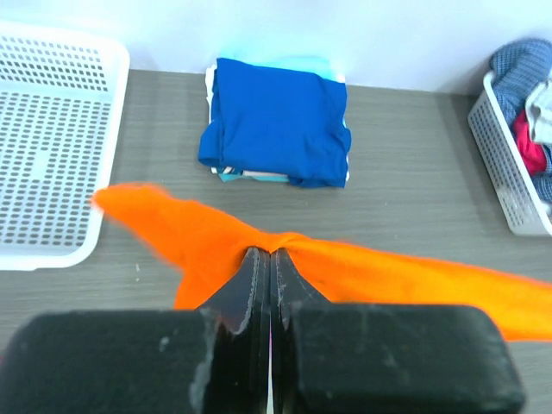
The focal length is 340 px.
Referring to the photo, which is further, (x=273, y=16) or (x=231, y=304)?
(x=273, y=16)

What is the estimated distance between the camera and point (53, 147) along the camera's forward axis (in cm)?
53.4

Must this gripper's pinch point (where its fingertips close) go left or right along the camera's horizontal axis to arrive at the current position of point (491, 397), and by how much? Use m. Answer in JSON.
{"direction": "right", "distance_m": 0.022}

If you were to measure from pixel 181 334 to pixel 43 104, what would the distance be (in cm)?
67.0

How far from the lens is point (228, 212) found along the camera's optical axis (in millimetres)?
562

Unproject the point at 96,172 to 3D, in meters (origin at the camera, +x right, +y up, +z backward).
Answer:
(-0.287, 0.059, -0.535)

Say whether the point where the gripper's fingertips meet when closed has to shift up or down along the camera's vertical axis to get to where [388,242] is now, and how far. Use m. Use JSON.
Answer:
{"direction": "down", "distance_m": 0.042}

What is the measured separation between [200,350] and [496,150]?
0.76 m

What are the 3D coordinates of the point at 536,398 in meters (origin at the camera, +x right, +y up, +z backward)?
(0.435, -0.317, -0.563)

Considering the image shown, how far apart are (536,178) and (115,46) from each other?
28.94 inches

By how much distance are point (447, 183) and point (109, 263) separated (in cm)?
62.6

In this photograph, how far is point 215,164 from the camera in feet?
1.70

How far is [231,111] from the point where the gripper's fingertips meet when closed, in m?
0.40

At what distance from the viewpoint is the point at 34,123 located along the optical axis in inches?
21.32

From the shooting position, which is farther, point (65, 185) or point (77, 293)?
point (65, 185)

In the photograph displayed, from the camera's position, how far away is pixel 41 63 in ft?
1.72

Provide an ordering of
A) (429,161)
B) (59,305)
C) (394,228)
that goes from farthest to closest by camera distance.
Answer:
(429,161) > (394,228) > (59,305)

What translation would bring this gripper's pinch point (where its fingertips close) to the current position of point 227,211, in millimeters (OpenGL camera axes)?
(-79, 13, -413)

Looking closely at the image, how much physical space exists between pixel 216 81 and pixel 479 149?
1.826 feet

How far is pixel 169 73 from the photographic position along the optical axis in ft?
2.06

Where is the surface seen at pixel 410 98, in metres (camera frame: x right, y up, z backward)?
(0.289, 0.237, -0.726)

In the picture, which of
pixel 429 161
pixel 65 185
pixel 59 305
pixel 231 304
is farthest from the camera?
pixel 429 161

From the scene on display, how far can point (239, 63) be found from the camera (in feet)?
1.76

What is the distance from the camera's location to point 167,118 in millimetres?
596

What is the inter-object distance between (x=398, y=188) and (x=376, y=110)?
0.17m

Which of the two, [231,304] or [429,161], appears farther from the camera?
[429,161]

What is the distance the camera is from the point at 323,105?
56.3 cm
